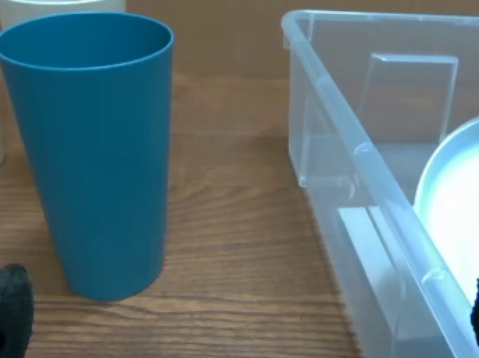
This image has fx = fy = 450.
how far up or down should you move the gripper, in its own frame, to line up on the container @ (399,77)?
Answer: down: 7.0 cm
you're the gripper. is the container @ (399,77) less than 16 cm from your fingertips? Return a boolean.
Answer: false
